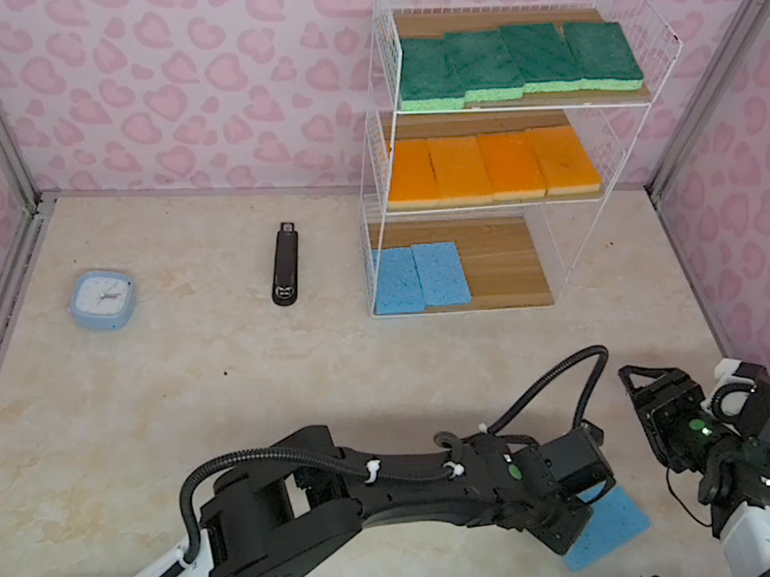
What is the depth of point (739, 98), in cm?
104.0
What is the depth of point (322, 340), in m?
1.03
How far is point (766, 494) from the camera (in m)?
0.58
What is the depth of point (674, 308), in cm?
106.3
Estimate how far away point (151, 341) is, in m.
1.04
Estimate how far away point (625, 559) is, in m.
0.82
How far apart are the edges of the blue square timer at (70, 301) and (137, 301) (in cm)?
10.5
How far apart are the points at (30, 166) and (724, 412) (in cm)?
113.4
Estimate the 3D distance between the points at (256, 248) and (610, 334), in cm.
59.4
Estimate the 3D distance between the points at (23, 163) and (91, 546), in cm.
69.0
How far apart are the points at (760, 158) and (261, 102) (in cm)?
78.6
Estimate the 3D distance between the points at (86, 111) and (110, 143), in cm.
7.7
